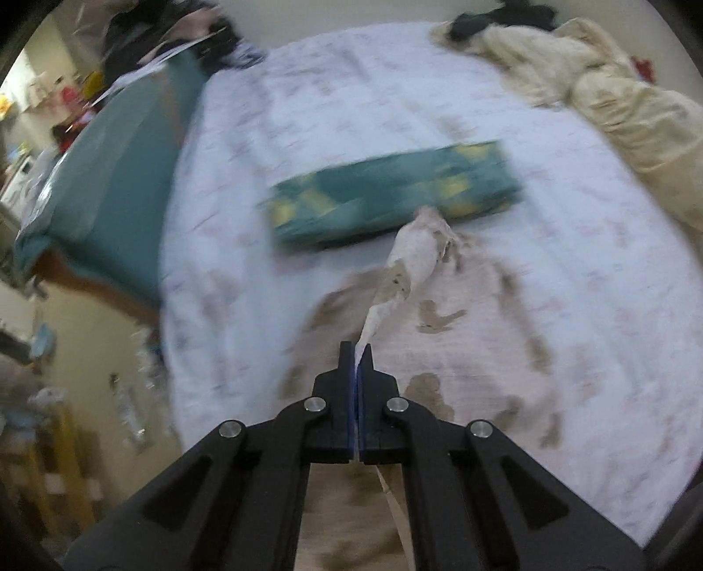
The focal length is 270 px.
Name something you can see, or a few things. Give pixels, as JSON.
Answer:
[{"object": "pants", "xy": [483, 352]}]

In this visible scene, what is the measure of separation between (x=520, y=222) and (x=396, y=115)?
0.29 metres

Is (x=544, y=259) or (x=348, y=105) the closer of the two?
(x=544, y=259)

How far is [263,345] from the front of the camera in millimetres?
265

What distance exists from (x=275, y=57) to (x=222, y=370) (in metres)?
1.01

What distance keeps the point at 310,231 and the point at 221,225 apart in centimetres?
12.9

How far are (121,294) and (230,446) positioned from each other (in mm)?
272

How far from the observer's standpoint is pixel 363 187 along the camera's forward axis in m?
0.29

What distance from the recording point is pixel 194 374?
0.819 ft

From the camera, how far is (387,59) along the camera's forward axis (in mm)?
575

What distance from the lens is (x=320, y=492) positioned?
0.640ft

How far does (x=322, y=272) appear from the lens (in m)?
0.30

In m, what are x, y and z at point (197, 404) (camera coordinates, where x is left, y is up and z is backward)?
(0.167, -0.132, -0.237)

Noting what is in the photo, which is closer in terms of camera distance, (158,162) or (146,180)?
(146,180)

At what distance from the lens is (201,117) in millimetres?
476

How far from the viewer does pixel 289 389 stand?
9.63 inches

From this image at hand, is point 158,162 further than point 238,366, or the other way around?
point 158,162

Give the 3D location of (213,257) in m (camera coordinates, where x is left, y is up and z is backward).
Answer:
(0.167, 0.030, -0.296)
